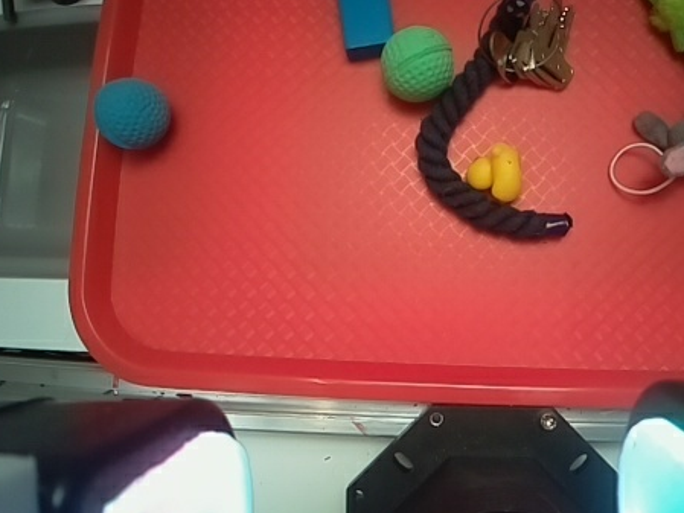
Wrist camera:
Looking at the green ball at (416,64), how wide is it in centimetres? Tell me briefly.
4 cm or so.
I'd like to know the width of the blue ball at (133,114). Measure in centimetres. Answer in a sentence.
I'd say 4 cm.
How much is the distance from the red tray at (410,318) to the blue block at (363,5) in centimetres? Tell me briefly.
Estimated: 19 cm.
